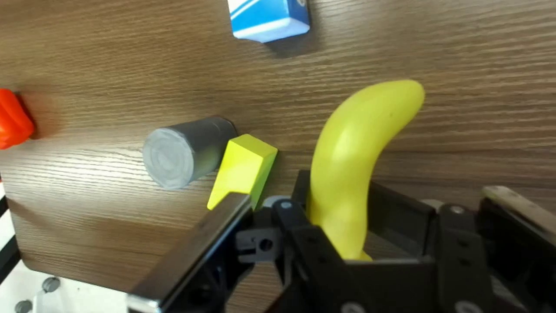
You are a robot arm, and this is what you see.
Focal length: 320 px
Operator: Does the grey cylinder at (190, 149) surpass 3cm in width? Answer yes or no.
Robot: yes
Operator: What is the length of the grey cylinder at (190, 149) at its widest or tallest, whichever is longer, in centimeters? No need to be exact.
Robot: 6
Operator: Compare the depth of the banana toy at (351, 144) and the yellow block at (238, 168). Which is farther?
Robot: yellow block
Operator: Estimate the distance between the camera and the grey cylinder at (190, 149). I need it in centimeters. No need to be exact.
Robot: 21
